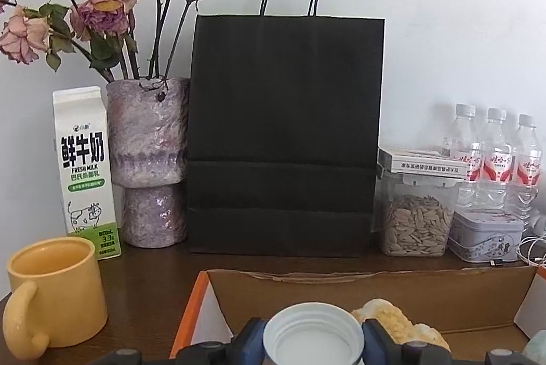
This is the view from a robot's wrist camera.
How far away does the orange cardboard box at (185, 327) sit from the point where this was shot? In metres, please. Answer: Estimated at 0.232 metres.
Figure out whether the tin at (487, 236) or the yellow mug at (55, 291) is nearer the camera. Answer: the yellow mug
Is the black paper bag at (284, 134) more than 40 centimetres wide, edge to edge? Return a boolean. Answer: false
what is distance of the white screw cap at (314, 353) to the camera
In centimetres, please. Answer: That's 13.7 centimetres.
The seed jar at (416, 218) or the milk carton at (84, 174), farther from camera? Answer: Farther: the seed jar
